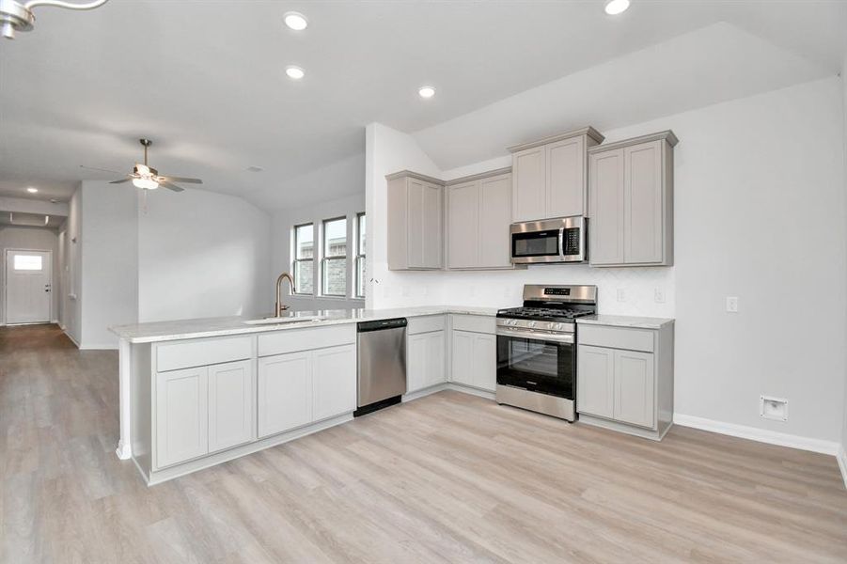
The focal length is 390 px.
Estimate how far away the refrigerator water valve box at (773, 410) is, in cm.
294.4
